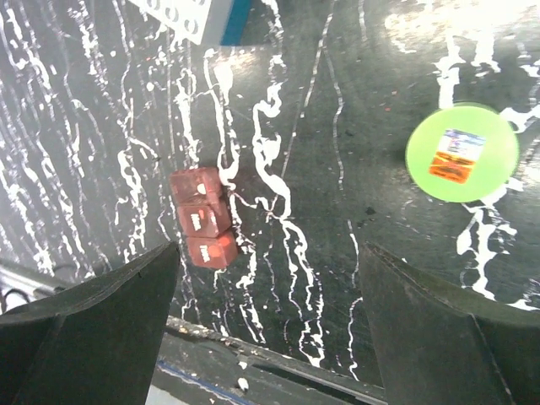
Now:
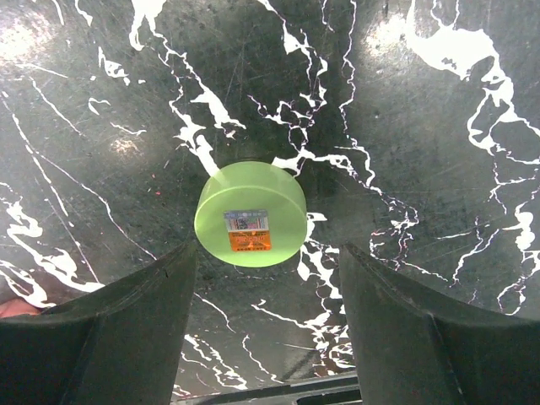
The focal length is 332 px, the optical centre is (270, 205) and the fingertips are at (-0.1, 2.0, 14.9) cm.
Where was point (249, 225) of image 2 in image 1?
[460, 149]
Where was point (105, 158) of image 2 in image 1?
[369, 66]
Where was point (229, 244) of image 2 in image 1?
[430, 163]
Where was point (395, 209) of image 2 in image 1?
out of view
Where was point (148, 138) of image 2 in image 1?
[411, 58]
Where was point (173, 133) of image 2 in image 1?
[433, 60]
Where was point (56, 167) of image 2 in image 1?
[329, 63]
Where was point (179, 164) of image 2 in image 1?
[421, 89]
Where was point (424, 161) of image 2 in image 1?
out of view
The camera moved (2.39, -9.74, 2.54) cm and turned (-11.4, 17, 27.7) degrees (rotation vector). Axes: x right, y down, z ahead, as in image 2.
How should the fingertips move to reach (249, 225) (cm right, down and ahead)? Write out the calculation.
In image 1: (460, 149)
Lens distortion: small
Without the rotation = (460, 149) rotated by (11.4, -17, -27.7) degrees = (298, 30)
Parallax in y = 30 - 225 = -195 px
Pixels from centre = 30 - 205 = -175 px
Depth = (focal length × move down - pixels from centre × move ahead) / parallax = (332 × (-9.74) - (-175) × 2.54) / (-195) = (-3233.68 - (-444.5)) / (-195) = -2789.18 / (-195) = 14.3 cm
Right of the camera = (x - centre x) × depth / focal length = (249 - 270) × 14.3 / 332 = -0.9 cm
Down from the camera = (y - centre y) × depth / focal length = (225 - 205) × 14.3 / 332 = 0.9 cm
From the fingertips = (right, down, depth) - fingertips = (-0.9, 0.9, 14.3) - (-0.1, 2.0, 14.9) = (-0.8, -1.1, -0.6) cm
Is that point where the fingertips would close? maybe
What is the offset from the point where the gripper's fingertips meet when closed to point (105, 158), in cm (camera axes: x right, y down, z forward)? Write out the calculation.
In image 1: (369, 66)
Lens distortion: small
Without the rotation = (369, 66) rotated by (11.4, -17, -27.7) degrees = (177, -26)
Parallax in y = -26 - 158 = -184 px
Pixels from centre = -26 - 205 = -231 px
Depth = (focal length × move down - pixels from centre × move ahead) / parallax = (332 × (-9.74) - (-231) × 2.54) / (-184) = (-3233.68 - (-586.74)) / (-184) = -2646.94 / (-184) = 14.4 cm
Right of the camera = (x - centre x) × depth / focal length = (105 - 270) × 14.4 / 332 = -7.2 cm
Down from the camera = (y - centre y) × depth / focal length = (158 - 205) × 14.4 / 332 = -2.0 cm
From the fingertips = (right, down, depth) - fingertips = (-7.2, -2.0, 14.4) - (-0.1, 2.0, 14.9) = (-7.1, -4.0, -0.5) cm
Is that point where the fingertips would close? no
